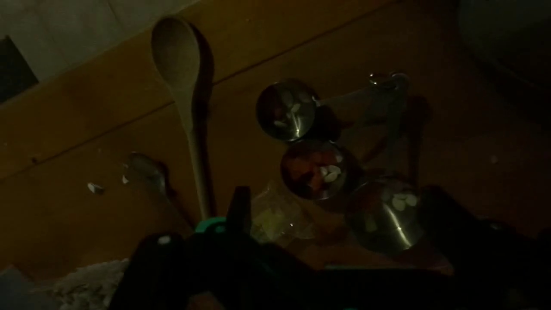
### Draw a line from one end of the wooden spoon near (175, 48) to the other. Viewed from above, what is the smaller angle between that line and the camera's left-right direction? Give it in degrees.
80

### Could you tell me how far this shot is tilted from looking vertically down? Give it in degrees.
24

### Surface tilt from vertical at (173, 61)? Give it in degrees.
78

